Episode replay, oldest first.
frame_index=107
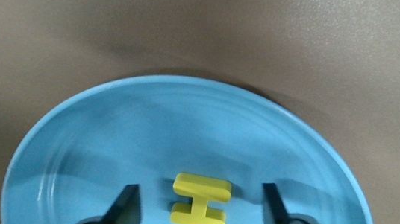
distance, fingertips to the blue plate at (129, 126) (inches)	2.2
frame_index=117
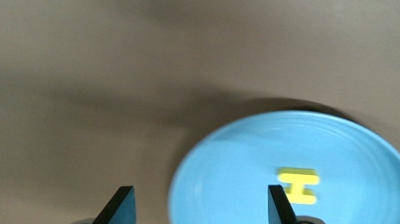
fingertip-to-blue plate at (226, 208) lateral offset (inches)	0.7 right
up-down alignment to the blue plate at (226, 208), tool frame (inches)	2.3 down
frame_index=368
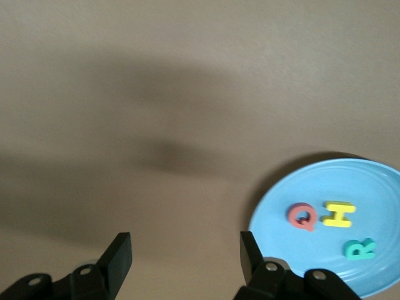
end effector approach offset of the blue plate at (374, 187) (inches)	4.3
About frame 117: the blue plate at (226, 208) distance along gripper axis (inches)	3.5
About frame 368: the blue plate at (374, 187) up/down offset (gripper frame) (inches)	0.2 up
